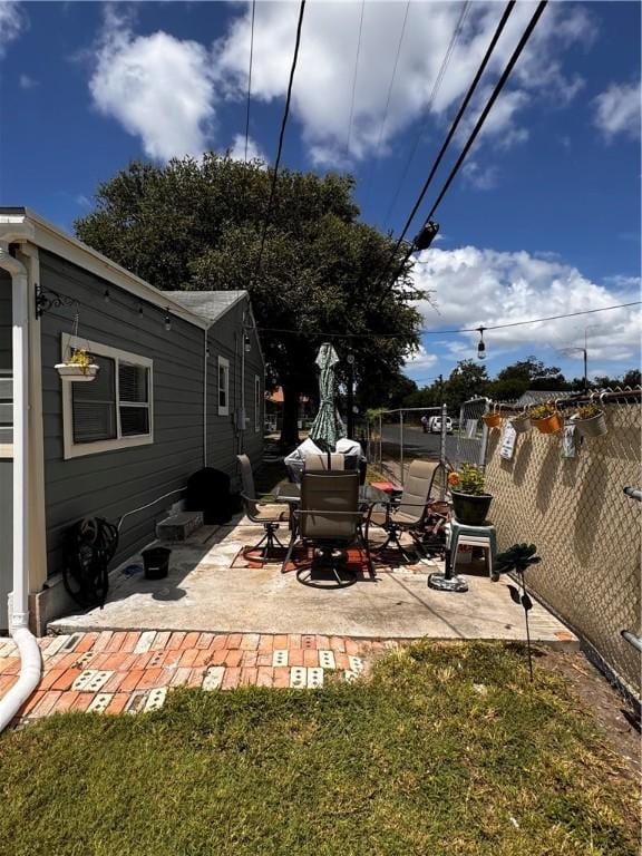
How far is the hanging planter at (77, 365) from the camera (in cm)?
334.2
